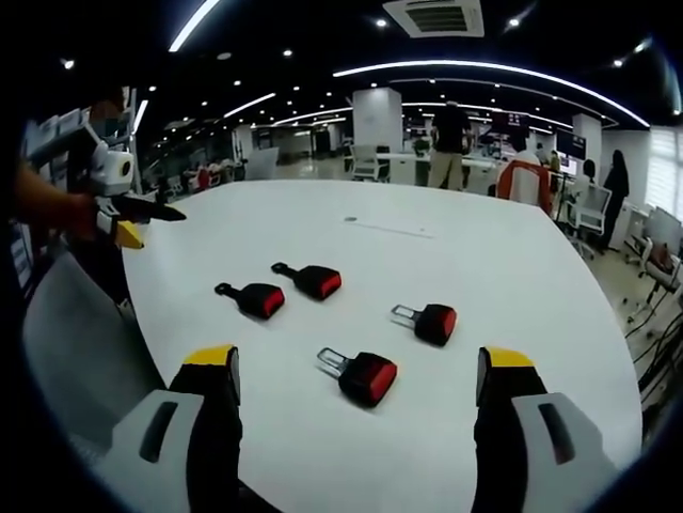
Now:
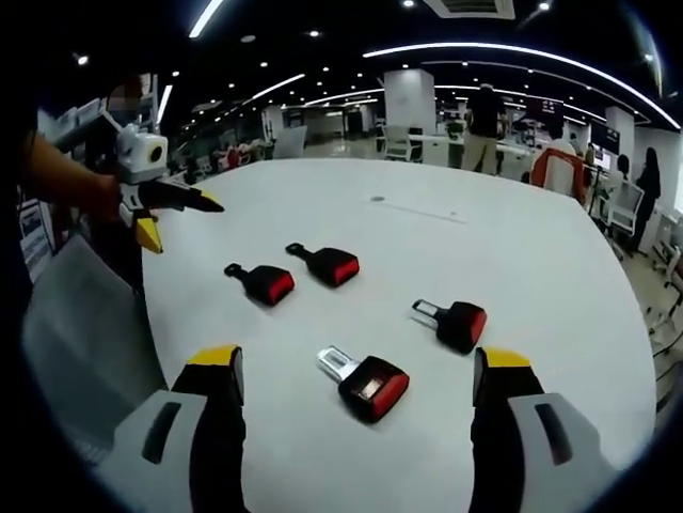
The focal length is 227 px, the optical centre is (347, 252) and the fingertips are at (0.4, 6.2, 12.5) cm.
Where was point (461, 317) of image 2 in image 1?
[435, 318]
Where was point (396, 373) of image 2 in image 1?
[386, 363]
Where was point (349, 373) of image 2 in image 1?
[345, 368]
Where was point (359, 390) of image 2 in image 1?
[357, 379]
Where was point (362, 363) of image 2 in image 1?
[355, 359]
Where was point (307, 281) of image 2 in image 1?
[296, 296]
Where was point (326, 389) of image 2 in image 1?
[325, 384]
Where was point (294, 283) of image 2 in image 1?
[284, 298]
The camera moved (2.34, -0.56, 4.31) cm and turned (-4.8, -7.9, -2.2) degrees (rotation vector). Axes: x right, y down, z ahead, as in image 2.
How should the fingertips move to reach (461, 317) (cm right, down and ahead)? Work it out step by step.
In image 1: (435, 318)
Lens distortion: too large to triangulate
Depth by eye ≈ 21.7 cm
Right of the camera ≈ 12.4 cm
Down from the camera ≈ 7.1 cm
From the fingertips = (right, down, depth) - fingertips = (12.4, 7.1, 21.7) - (0.4, 6.2, 12.5) = (12.0, 0.9, 9.2) cm
Between the fingers? no
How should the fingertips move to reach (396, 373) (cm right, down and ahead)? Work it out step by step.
In image 1: (386, 363)
Lens distortion: too large to triangulate
Depth by eye ≈ 17.4 cm
Right of the camera ≈ 4.2 cm
Down from the camera ≈ 10.6 cm
From the fingertips = (right, down, depth) - fingertips = (4.2, 10.6, 17.4) - (0.4, 6.2, 12.5) = (3.8, 4.4, 4.9) cm
Between the fingers? no
